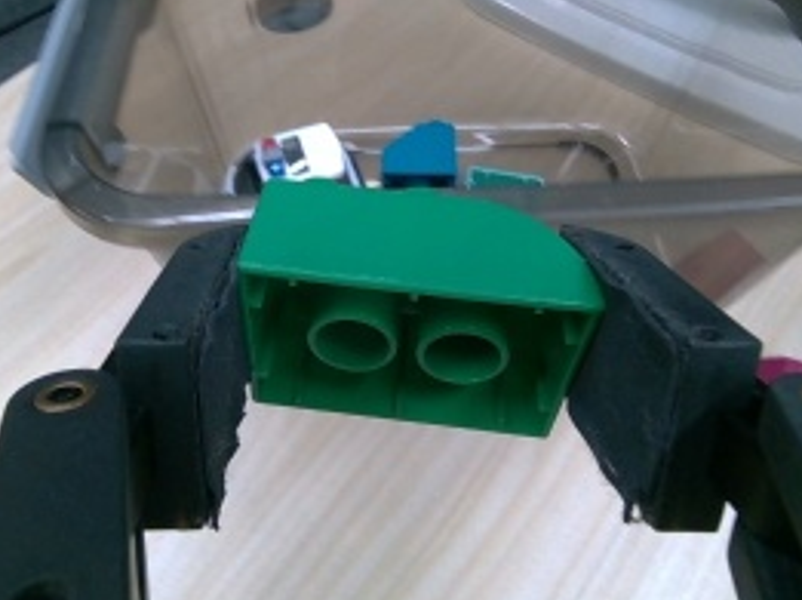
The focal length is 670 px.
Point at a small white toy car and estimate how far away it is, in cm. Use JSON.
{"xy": [305, 155], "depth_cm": 28.1}
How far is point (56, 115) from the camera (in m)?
0.180
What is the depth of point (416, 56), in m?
0.373
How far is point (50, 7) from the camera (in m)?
1.453
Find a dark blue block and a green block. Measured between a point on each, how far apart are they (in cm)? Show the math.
Dark blue block: pixel (419, 155), depth: about 28.6 cm
Green block: pixel (419, 309), depth: about 9.5 cm
Difference across the image: about 5.2 cm
Depth difference = 28.6 - 9.5 = 19.1 cm
Distance = sqrt(difference across the image^2 + depth difference^2) = sqrt(5.2^2 + 19.1^2) = 19.8 cm
